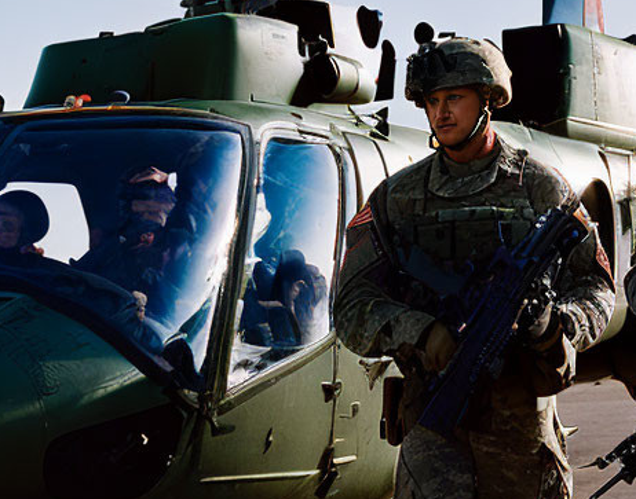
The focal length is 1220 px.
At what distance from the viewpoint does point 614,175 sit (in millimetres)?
6463

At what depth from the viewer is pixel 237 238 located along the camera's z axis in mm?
4149

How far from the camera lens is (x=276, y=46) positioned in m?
5.19

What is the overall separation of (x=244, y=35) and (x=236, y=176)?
104 cm

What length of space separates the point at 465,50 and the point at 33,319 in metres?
1.55

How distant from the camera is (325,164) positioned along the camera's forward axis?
15.3 ft

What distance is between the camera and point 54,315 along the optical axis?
3.79 meters

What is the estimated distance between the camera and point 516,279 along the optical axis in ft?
11.4

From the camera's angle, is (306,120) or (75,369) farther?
(306,120)

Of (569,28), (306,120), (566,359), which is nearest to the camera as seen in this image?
(566,359)

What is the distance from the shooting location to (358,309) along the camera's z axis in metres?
3.72

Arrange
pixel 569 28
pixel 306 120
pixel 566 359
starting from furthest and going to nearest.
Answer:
1. pixel 569 28
2. pixel 306 120
3. pixel 566 359

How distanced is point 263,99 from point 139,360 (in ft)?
5.23

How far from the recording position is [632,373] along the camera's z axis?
6.04 meters

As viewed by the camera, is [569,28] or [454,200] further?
[569,28]

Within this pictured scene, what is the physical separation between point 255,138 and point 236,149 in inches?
4.5

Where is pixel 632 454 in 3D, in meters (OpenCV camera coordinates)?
(0.87, 0.57, 3.33)

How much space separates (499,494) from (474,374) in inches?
17.9

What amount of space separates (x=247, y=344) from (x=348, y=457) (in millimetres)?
698

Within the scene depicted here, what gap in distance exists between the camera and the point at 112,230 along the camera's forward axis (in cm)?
407

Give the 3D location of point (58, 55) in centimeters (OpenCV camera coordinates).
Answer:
(-113, -85, 552)

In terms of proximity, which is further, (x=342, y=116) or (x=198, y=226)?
(x=342, y=116)

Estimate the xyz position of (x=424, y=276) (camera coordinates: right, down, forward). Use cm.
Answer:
(33, 8, 375)
